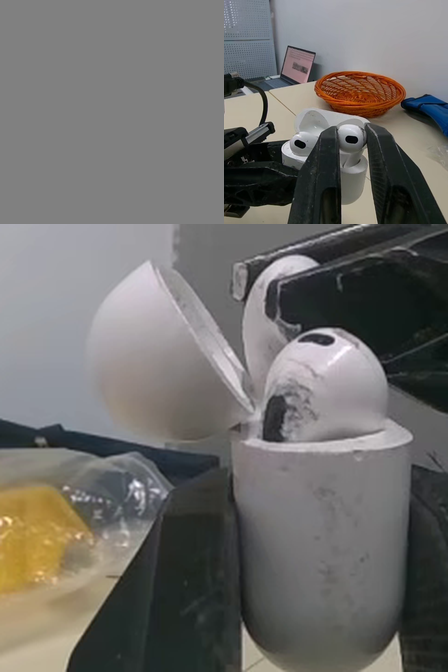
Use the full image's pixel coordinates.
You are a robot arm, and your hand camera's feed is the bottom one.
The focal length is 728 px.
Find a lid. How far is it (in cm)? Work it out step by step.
Position in the image: (146, 354)
Edges: (109, 293), (210, 435)
Size in pixels = sqrt((210 - 109)^2 + (435 - 293)^2) = 174 px
Physical size: about 2.2 cm
Distance from the camera = focal length * physical size / size in pixels = 728 * 2.2 / 174 = 9.2 cm
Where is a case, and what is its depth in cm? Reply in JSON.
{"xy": [321, 560], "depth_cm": 7.7}
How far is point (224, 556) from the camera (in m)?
0.074
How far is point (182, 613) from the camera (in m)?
0.066
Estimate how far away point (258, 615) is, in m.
0.082
